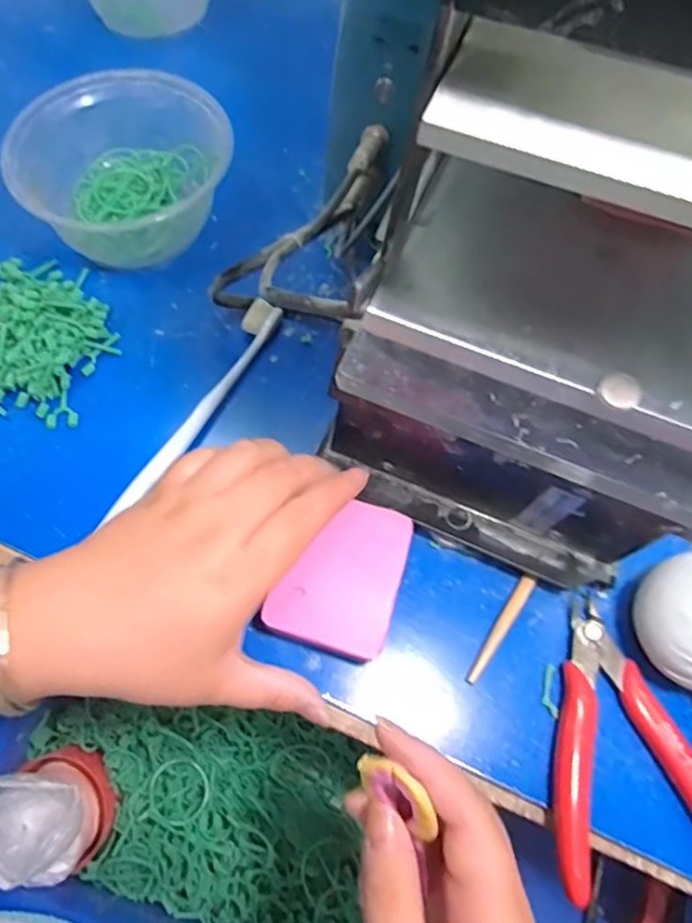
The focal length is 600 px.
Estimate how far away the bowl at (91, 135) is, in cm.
38.8
